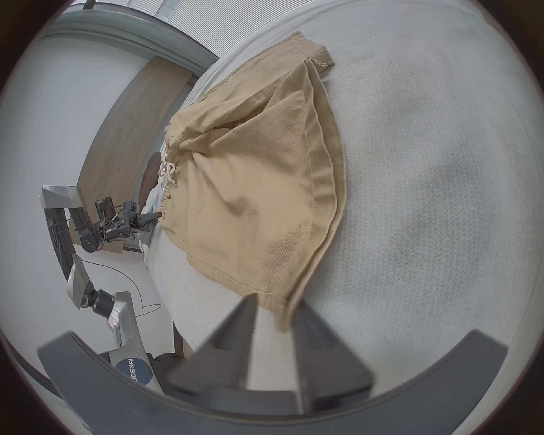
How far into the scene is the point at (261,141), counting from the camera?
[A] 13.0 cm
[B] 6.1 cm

A

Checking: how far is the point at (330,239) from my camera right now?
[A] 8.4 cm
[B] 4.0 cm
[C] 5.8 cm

A

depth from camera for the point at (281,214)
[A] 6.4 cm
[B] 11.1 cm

B

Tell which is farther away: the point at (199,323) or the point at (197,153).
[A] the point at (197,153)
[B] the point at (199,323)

A

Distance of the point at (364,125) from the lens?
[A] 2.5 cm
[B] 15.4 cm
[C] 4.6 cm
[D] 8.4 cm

D

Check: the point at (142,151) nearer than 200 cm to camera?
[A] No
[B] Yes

B

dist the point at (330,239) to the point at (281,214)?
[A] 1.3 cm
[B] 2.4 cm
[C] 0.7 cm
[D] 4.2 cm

D

